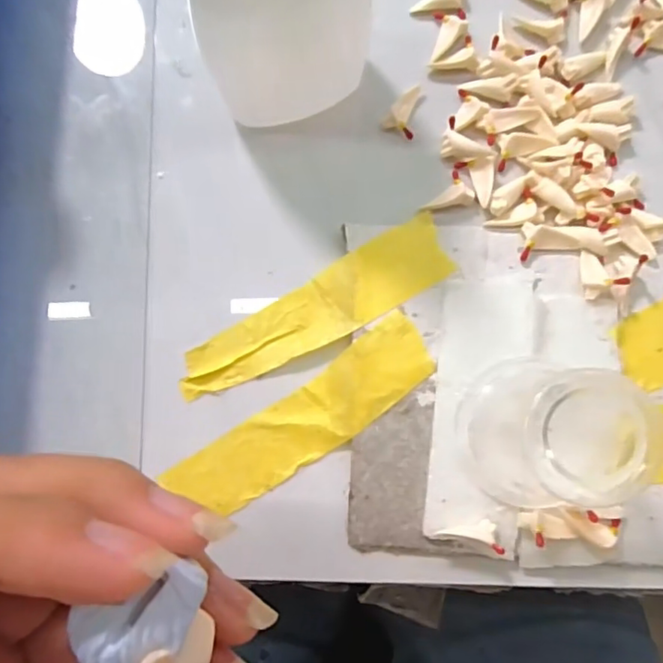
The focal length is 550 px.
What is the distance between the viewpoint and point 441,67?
0.568ft

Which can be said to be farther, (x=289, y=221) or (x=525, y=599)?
(x=525, y=599)

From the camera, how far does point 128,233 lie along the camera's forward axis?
0.163 metres

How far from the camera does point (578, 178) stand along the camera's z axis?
0.162 meters

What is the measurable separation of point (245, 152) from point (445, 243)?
66 mm

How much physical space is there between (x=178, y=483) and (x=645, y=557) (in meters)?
0.124

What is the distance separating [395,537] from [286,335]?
6.3 centimetres

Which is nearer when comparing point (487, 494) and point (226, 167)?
point (487, 494)

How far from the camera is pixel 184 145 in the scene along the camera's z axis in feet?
0.555

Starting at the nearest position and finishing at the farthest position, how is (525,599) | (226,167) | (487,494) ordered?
(487,494)
(226,167)
(525,599)

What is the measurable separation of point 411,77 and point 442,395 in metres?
0.098

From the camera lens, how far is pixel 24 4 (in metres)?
0.175

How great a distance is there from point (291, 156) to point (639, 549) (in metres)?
0.144

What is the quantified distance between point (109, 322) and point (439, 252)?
0.325ft

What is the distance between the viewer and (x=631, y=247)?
161mm

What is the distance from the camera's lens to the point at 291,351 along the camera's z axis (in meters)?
0.156

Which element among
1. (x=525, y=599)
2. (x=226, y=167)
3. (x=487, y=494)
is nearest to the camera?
(x=487, y=494)

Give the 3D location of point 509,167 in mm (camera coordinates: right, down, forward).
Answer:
(51, -48, 168)

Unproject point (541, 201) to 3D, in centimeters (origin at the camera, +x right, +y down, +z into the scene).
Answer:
(5.8, -3.7, 16.3)

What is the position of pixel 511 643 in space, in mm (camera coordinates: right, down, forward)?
(97, 171, 308)

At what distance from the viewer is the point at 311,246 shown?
162 millimetres

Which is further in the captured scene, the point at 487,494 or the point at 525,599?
the point at 525,599

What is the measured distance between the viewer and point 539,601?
0.322 metres
